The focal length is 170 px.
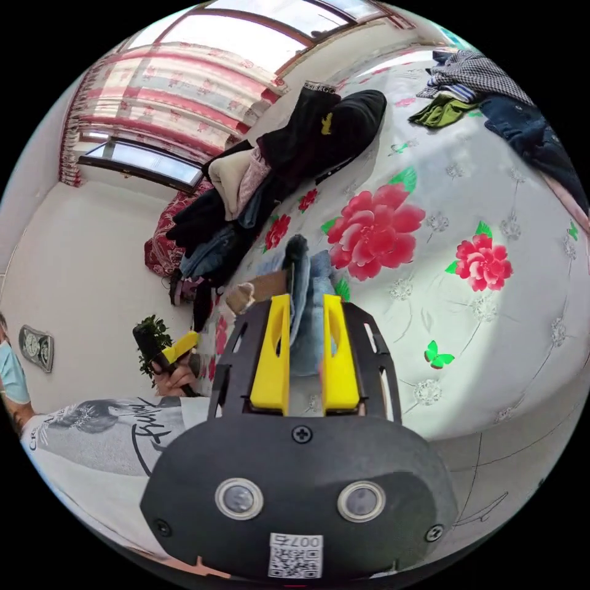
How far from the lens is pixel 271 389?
64 mm

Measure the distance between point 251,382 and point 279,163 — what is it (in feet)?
1.93

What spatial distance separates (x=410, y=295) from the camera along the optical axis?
213 mm

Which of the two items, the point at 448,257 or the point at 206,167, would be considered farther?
the point at 206,167

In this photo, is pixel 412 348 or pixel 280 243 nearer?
pixel 412 348

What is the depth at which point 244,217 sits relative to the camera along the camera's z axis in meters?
0.66

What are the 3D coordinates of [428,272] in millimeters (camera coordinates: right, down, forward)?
(183, -40, 197)

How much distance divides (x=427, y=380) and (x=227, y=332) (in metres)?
0.74

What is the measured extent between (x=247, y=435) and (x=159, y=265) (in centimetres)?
175.2

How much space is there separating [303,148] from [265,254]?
37.6 cm

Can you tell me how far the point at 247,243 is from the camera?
0.76 m

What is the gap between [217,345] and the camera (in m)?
0.82

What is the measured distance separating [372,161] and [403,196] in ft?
0.53

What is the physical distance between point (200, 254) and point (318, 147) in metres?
0.69

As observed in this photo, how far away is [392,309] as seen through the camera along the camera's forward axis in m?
0.23

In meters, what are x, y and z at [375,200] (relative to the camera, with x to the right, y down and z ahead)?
(0.156, -0.202, 0.289)

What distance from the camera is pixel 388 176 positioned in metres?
0.27

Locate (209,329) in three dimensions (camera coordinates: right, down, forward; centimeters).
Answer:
(-56.1, 18.0, 101.0)

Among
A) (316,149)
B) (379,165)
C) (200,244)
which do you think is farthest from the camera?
(200,244)

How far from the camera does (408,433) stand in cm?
4.0

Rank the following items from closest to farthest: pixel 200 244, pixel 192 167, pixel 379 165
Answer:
pixel 379 165 → pixel 200 244 → pixel 192 167

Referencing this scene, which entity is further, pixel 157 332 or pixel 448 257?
pixel 157 332

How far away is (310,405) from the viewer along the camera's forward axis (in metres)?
0.29
